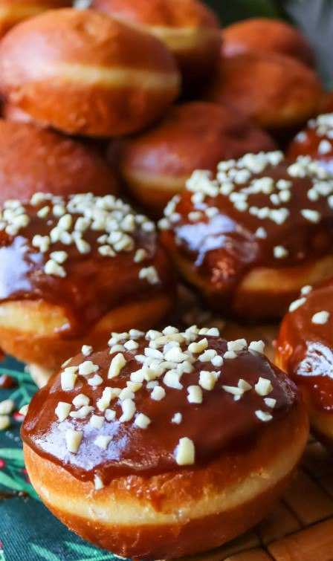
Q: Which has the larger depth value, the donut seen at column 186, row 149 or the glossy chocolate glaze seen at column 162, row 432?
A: the donut
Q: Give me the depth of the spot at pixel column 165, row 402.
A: around 29.4 cm
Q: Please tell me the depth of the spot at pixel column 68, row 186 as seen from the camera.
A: around 47.5 cm
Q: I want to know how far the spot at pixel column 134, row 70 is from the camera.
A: around 48.4 cm
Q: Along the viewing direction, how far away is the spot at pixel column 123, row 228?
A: around 40.7 cm
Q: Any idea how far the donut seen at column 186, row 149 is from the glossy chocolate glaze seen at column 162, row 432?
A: around 23.9 cm
